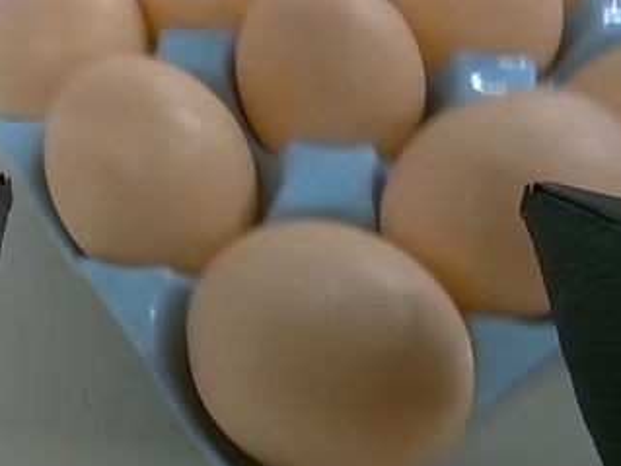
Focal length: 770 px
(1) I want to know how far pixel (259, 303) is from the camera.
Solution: 11.6 cm.
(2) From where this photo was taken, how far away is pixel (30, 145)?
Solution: 15.2 cm.
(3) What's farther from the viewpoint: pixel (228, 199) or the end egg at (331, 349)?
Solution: Pixel (228, 199).
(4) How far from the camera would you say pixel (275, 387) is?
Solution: 11.2 cm.
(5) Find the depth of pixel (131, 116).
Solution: 13.6 cm.
